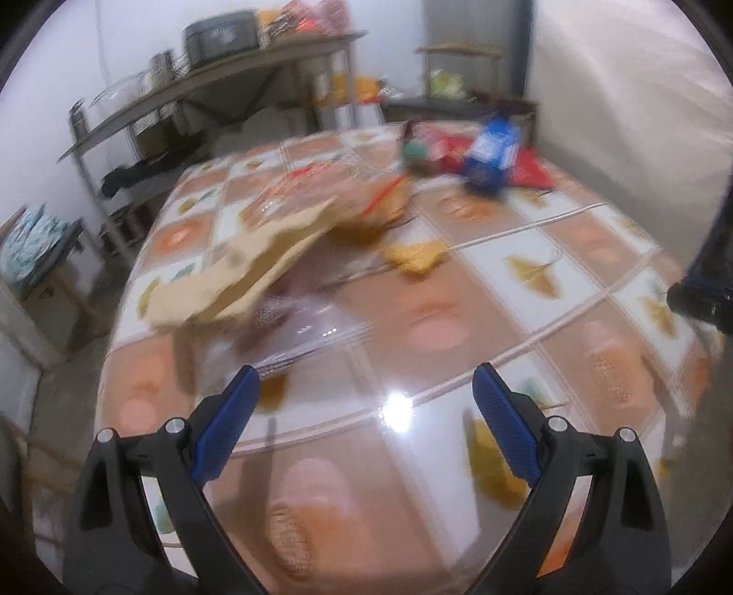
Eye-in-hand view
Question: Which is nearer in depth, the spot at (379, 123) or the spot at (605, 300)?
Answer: The spot at (605, 300)

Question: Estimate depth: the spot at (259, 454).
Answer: 11.7cm

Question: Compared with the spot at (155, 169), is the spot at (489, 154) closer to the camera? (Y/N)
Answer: Y

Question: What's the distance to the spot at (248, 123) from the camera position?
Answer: 110.9cm

